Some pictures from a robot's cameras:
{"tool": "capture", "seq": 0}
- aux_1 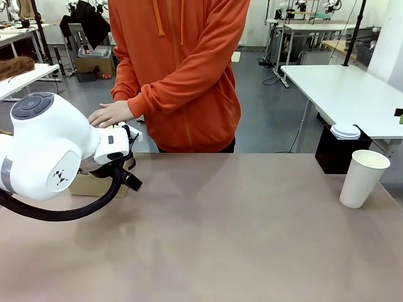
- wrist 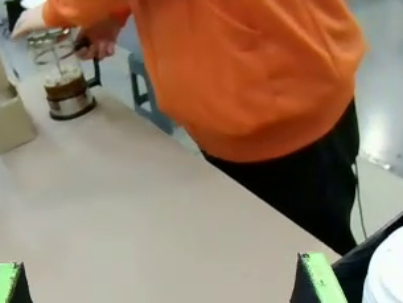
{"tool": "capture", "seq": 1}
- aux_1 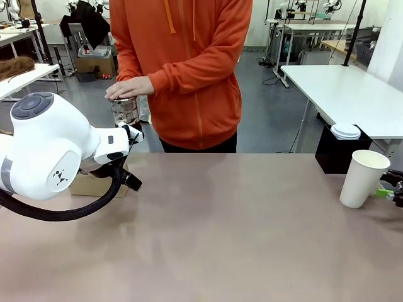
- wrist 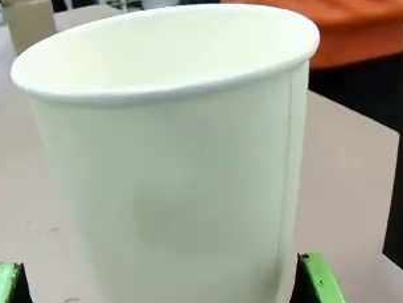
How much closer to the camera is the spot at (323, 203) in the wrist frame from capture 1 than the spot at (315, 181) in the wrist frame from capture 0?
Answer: 37.7 cm
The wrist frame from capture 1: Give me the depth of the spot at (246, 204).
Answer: 12.1 cm
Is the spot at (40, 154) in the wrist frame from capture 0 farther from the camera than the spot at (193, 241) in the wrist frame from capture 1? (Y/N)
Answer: Y
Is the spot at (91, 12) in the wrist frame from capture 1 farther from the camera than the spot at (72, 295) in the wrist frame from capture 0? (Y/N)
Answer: Y
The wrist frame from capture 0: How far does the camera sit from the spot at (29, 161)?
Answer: 81.3 cm
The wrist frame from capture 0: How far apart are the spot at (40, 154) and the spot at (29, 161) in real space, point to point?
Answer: 2.3 cm
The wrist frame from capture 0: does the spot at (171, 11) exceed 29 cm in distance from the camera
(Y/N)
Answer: Y
